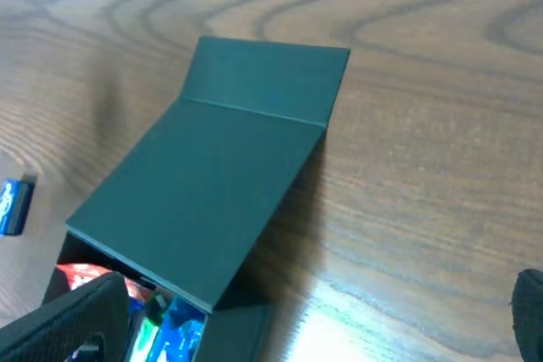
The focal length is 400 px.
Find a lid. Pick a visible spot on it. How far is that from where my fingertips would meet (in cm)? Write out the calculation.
Where the fingertips would meet: at (314, 302), depth: about 9.5 cm
Lid: at (177, 213), depth: about 34.9 cm
Forward = object depth - fingertip depth = 34.9 - 9.5 = 25.4 cm
Right of the fingertips: about -12.2 cm
Down from the fingertips: about 1.5 cm
Total distance = sqrt(forward^2 + right^2 + down^2) = sqrt(25.4^2 + (-12.2)^2 + 1.5^2) = 28.2 cm
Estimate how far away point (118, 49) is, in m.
0.54
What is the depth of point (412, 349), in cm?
29.1
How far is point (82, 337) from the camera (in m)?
0.08
